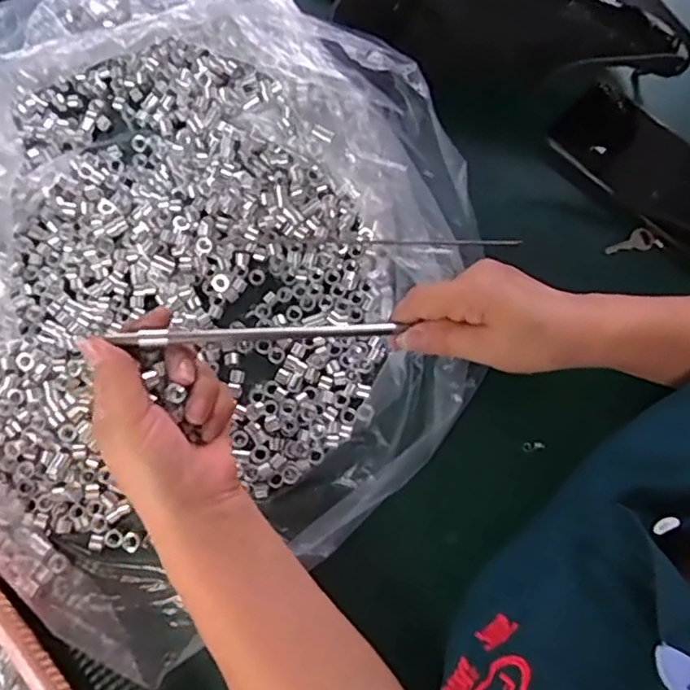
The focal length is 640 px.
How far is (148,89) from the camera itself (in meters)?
0.528

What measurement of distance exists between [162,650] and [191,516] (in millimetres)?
124

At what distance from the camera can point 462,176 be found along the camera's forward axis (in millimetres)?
490

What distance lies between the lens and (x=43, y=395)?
1.504ft

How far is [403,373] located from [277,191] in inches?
6.61

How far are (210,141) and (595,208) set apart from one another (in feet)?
1.001

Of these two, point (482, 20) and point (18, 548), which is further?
point (482, 20)

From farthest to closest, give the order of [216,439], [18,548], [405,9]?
[405,9]
[18,548]
[216,439]

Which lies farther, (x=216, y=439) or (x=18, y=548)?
(x=18, y=548)

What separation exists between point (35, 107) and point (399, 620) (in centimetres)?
48.8

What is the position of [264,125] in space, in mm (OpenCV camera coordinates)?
(-62, -167, 490)

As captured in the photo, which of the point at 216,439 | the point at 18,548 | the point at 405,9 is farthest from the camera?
the point at 405,9

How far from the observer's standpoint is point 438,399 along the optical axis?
18.34 inches

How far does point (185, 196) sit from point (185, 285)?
69mm

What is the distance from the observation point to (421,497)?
453mm

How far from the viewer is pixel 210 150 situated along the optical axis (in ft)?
1.629

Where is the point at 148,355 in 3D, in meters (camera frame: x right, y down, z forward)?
(-0.120, 0.006, 0.391)

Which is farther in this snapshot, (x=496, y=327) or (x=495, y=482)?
(x=495, y=482)

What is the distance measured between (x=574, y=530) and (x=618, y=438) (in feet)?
0.249

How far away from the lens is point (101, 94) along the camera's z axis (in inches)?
21.03

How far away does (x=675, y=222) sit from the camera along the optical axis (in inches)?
19.17

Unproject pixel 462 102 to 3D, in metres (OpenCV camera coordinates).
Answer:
(0.092, -0.191, 0.505)

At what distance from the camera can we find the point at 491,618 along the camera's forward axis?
0.300 m
